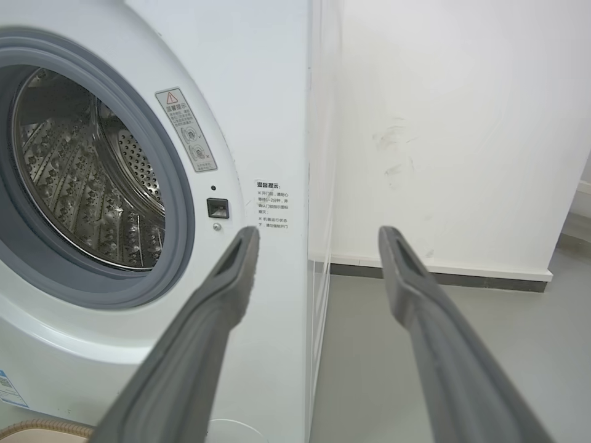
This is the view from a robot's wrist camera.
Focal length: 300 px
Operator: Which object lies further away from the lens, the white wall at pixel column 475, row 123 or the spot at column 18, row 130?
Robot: the white wall at pixel column 475, row 123
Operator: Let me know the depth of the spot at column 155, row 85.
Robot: 290 millimeters
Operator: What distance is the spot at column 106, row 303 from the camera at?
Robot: 435 millimeters
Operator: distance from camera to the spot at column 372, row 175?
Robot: 882 millimeters
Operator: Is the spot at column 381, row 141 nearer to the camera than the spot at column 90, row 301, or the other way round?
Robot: the spot at column 90, row 301
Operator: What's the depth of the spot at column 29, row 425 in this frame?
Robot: 449 millimeters
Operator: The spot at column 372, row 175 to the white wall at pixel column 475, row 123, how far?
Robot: 301 millimeters
